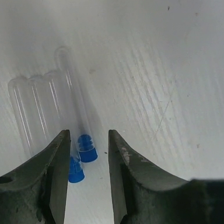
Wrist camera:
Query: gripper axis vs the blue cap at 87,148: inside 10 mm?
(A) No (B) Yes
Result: (A)
